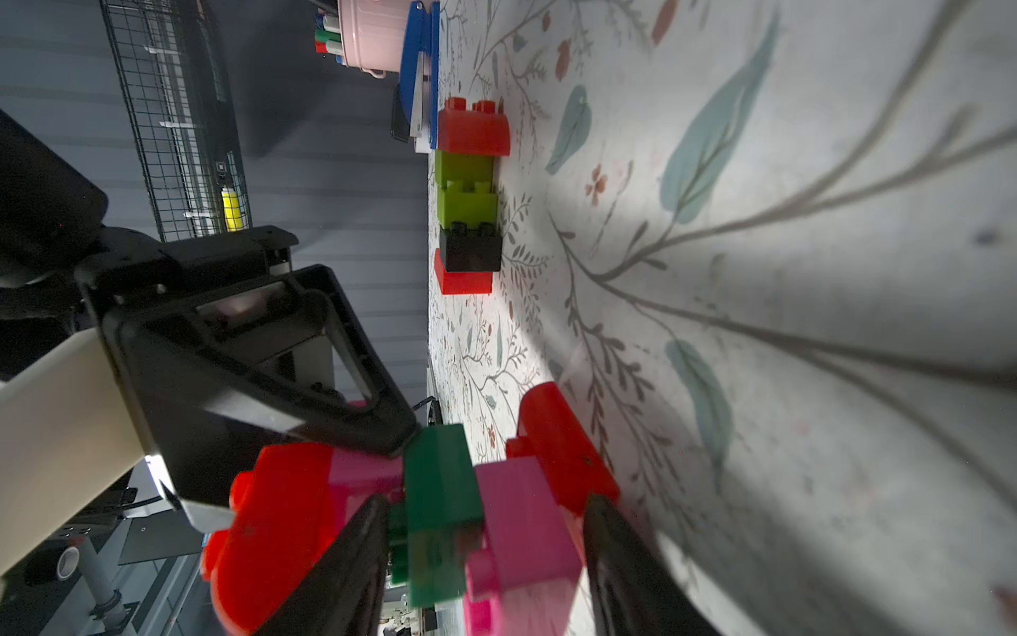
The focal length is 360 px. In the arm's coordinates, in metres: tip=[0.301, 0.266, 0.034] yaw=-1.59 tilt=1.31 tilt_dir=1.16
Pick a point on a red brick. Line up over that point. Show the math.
Red brick: at (474, 129)
Going straight down, the gripper lands at: (494, 515)
Offset right in the image ≈ -0.089 m
Offset up in the image ≈ 0.126 m
Image right, in the arm's axes = (cos(yaw), sin(yaw)) = (cos(-1.59), sin(-1.59)) = (-0.019, -1.000)
Image up, in the arm's axes = (-sin(yaw), cos(yaw)) = (1.000, -0.019)
Move = offset right · image right + offset up · image up = -0.089 · (-0.019, -1.000) + 0.126 · (1.000, -0.019) = (0.128, 0.087) m
Goal = tip + move = (0.301, 0.266) + (0.128, 0.087) = (0.429, 0.353) m
Distance to move = √(0.128² + 0.087²) = 0.155 m
Lined up before the move (within 0.02 m)? 0.155 ≥ 0.02, so no
